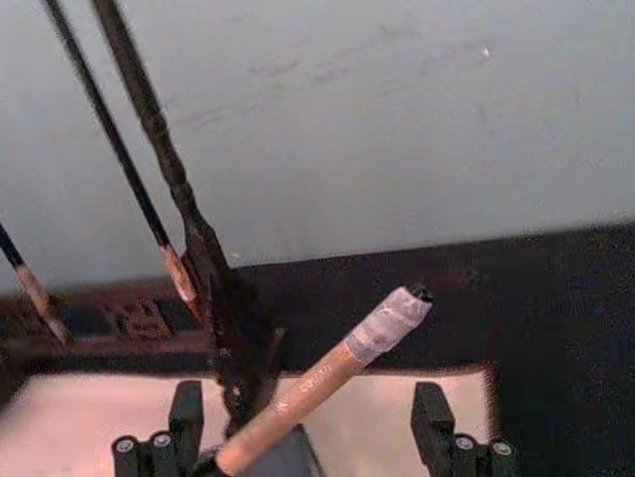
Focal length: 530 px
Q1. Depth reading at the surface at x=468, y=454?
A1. 13.9 centimetres

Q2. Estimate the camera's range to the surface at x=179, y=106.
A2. 45.7 centimetres

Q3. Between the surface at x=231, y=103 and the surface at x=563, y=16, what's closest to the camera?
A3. The surface at x=563, y=16

